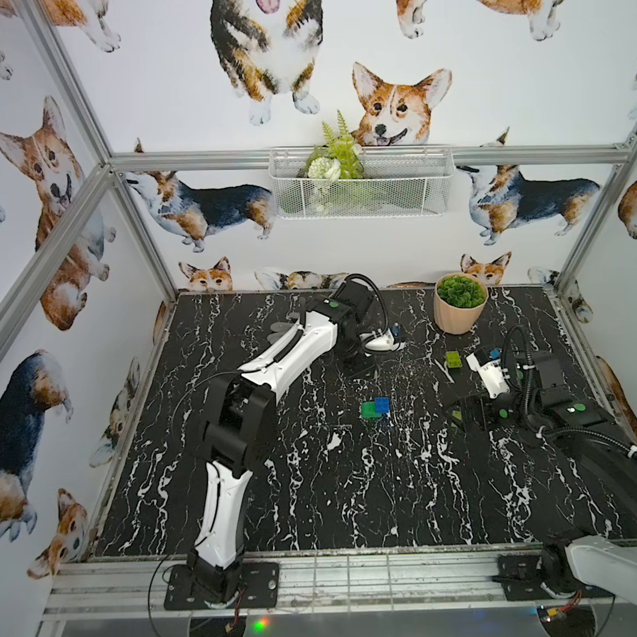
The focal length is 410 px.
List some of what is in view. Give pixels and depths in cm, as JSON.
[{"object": "white wire basket", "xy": [397, 180], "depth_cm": 86.0}, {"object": "fern in basket", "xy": [336, 169], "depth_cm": 83.4}, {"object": "large beige plant pot", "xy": [460, 298], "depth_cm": 106.7}]
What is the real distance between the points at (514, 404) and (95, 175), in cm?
98.2
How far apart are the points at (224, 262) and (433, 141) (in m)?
0.67
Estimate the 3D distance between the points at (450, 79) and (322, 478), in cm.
88.0
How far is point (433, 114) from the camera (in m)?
0.90
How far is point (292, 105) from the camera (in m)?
0.88
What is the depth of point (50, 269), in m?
0.72
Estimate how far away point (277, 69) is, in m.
0.83
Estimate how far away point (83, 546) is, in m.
0.84
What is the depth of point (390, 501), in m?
0.85
